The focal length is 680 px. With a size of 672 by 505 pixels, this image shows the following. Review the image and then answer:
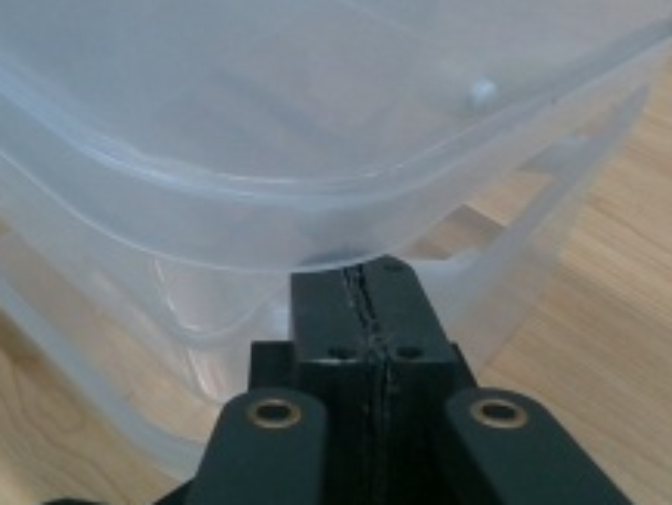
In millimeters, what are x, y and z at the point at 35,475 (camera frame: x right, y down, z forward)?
(-107, 80, 232)

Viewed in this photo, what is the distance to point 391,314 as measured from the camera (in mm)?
96

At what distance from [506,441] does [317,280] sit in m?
0.053

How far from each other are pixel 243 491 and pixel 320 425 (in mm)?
14

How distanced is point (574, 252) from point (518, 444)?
24.1cm

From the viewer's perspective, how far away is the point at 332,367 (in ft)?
0.274

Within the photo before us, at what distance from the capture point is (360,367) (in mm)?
84

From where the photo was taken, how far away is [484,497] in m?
0.064

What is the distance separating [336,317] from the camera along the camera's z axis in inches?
3.73

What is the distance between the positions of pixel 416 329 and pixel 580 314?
7.98 inches

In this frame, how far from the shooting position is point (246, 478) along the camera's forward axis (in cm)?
6.3

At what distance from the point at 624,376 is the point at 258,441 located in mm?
223

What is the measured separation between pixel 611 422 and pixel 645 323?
0.157ft

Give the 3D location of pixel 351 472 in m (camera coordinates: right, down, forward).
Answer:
(0.002, 0.028, 0.084)

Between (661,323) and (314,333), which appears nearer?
(314,333)

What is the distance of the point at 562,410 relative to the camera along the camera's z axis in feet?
0.816

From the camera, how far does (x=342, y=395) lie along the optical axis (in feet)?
0.275

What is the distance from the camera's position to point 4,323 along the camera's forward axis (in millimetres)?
272

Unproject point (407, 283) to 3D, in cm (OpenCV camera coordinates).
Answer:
(1.2, 0.5, 11.4)
